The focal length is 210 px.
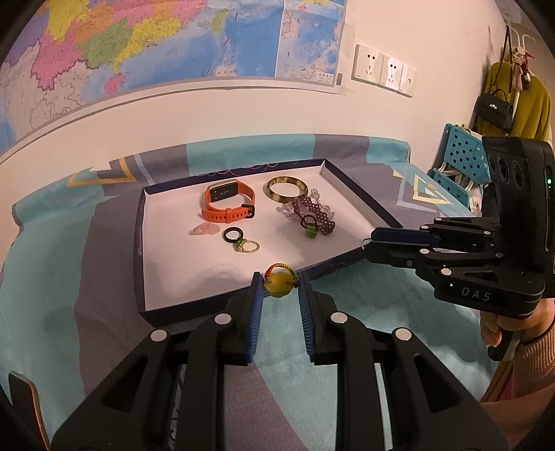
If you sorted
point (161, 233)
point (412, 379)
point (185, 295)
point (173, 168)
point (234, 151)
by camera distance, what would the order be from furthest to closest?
point (234, 151) > point (173, 168) > point (161, 233) > point (185, 295) > point (412, 379)

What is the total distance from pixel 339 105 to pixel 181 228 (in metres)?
0.398

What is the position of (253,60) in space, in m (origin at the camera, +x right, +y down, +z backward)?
(-0.042, -0.273, -0.279)

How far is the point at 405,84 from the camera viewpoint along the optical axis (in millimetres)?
409

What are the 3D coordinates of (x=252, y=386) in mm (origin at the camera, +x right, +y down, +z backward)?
(-20, 124, -127)

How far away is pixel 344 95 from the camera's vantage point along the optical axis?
38.9cm

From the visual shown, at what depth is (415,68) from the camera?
0.383 m

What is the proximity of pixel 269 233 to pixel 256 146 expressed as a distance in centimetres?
19.5

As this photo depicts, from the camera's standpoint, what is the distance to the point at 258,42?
25.8 cm

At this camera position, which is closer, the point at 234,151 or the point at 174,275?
the point at 174,275

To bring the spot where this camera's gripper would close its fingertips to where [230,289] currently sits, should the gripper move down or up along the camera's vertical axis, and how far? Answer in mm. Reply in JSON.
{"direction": "down", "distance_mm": 26}

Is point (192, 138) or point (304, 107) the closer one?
point (192, 138)

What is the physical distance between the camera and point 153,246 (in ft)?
0.691

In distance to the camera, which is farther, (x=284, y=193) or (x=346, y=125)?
(x=346, y=125)

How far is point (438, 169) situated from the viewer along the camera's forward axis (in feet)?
2.337

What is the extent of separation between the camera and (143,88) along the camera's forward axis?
23.2 cm

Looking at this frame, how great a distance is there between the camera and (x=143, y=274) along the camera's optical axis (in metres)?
0.163

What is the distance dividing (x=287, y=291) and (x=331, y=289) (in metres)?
0.096

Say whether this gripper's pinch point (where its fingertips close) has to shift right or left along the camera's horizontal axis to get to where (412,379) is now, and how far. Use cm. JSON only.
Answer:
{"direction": "right", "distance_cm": 4.1}

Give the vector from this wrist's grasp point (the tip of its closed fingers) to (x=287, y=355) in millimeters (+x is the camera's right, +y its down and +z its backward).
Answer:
(7, 72, -20)

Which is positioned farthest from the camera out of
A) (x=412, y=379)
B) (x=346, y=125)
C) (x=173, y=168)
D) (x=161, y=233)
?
(x=346, y=125)

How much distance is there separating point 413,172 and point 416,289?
1.219 ft

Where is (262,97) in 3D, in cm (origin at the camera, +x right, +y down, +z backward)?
(-2.9, -22.5, -33.2)

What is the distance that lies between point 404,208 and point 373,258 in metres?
0.227

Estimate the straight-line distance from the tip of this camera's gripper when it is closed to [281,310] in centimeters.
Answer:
6.6

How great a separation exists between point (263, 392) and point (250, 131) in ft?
1.266

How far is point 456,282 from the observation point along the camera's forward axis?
0.089 metres
